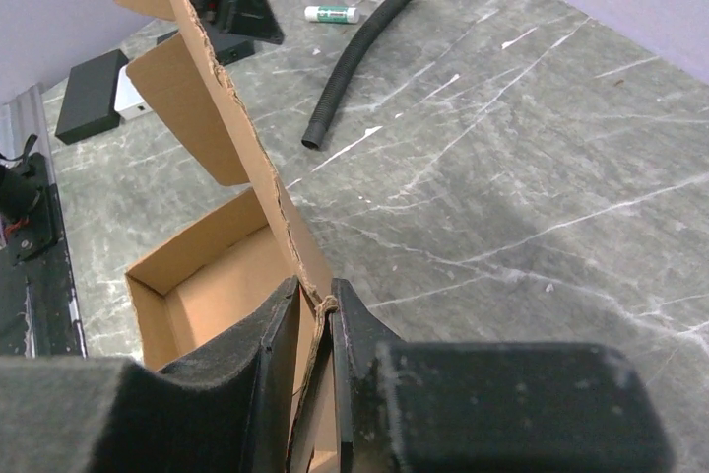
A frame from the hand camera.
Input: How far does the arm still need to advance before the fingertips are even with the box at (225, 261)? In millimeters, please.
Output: 207
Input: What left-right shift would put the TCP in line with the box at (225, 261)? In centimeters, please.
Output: left by 11.7
